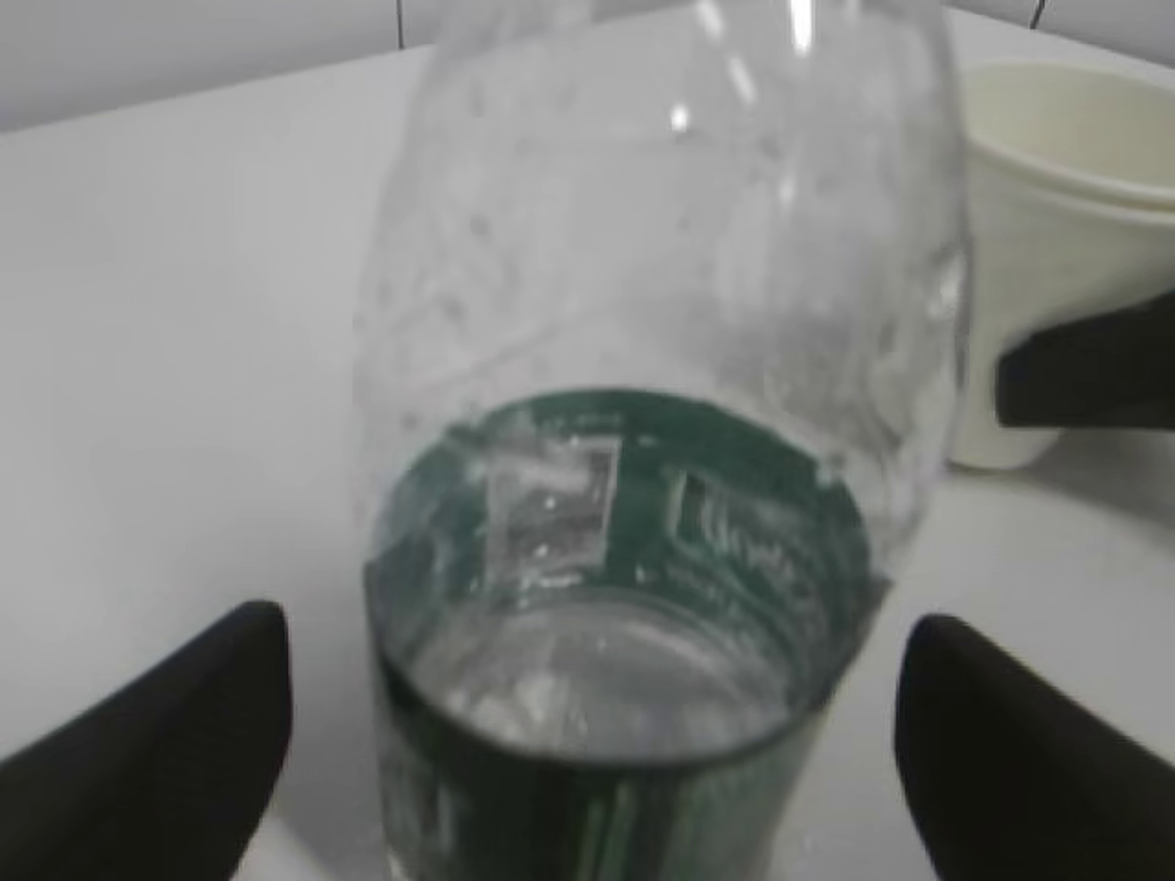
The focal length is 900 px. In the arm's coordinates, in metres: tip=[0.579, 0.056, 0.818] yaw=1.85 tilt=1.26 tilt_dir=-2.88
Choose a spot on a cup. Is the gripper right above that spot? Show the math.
Cup: pixel (1071, 142)
Spot straight below the gripper: (583, 855)
Offset right in the picture ≈ 0.127 m
Offset up in the picture ≈ 0.162 m
Picture right, in the arm's axes = (cos(yaw), sin(yaw)) = (cos(1.85), sin(1.85)) = (-0.276, 0.961)
Picture up, in the arm's axes = (-sin(yaw), cos(yaw)) = (-0.961, -0.276)
Move = offset right × picture right + offset up × picture up = 0.127 × (-0.276, 0.961) + 0.162 × (-0.961, -0.276) = (-0.191, 0.077) m
Target = tip + move = (0.579, 0.056) + (-0.191, 0.077) = (0.388, 0.133) m
Distance to move = √((-0.191)² + 0.077²) = 0.206 m
Lined up (within 0.02 m)? 0.206 ≥ 0.02, so no
